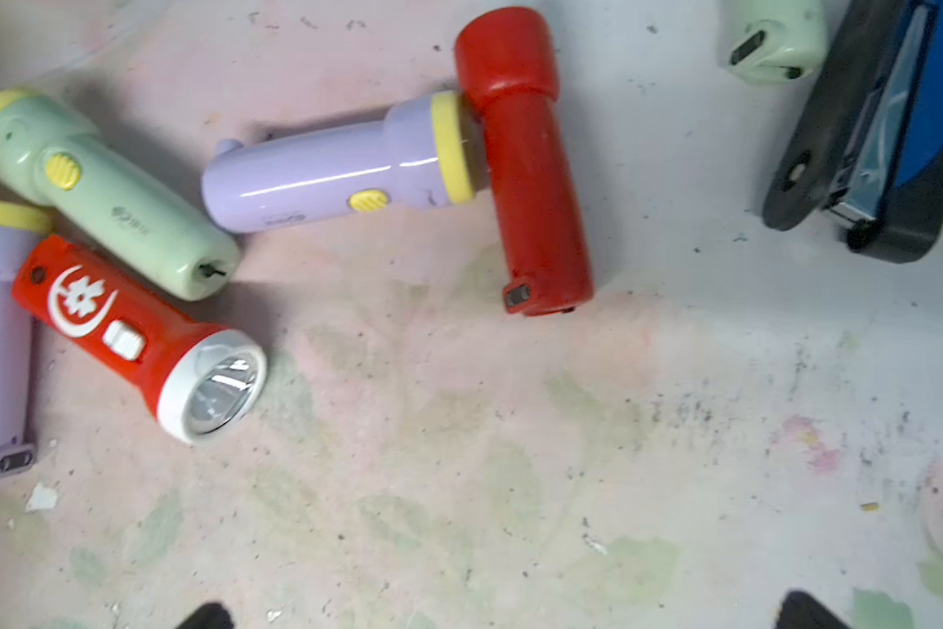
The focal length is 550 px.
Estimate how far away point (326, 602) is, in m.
0.255
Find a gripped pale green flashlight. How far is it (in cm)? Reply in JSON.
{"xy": [38, 147], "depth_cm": 24.9}
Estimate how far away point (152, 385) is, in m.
0.227
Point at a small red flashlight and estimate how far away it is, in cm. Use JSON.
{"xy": [507, 69], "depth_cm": 23.7}
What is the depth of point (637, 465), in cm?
25.1
